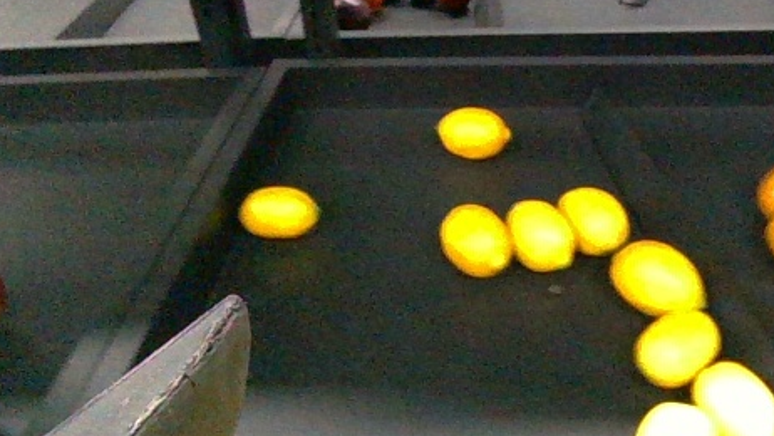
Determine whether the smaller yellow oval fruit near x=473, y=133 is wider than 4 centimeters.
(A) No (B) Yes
B
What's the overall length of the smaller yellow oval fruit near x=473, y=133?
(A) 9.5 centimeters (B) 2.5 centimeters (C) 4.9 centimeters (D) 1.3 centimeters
A
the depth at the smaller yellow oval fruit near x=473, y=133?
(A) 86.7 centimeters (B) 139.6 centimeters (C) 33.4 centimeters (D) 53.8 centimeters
A
